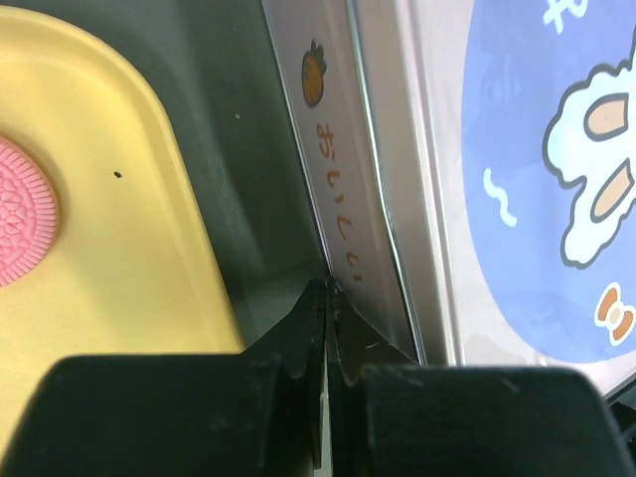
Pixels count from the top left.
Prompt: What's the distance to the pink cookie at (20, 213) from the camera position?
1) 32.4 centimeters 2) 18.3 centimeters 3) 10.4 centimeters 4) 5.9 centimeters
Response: 3)

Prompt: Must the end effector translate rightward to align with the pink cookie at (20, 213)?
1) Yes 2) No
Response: 2)

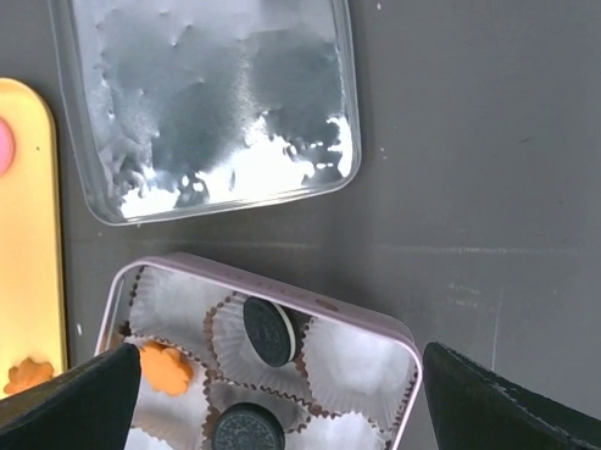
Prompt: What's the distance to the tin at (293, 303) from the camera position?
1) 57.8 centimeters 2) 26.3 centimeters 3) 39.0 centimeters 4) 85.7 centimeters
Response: 2)

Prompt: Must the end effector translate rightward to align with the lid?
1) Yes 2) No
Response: 2)

